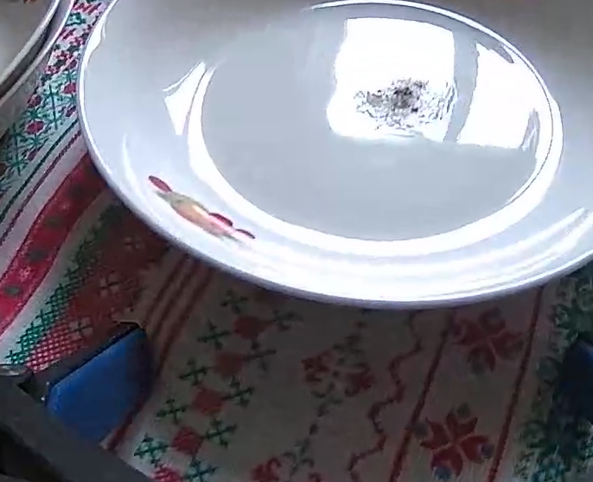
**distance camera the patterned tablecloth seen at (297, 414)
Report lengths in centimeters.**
14.8

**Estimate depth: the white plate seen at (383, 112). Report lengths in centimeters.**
20.5

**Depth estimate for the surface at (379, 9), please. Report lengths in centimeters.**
23.6

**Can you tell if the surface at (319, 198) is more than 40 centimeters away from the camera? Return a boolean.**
false

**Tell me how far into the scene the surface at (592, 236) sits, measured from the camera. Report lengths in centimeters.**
13.8

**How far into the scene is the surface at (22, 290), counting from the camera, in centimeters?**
17.3

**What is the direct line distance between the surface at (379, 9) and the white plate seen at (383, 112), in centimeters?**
5.7

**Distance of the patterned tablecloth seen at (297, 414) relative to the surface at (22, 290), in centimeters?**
8.6

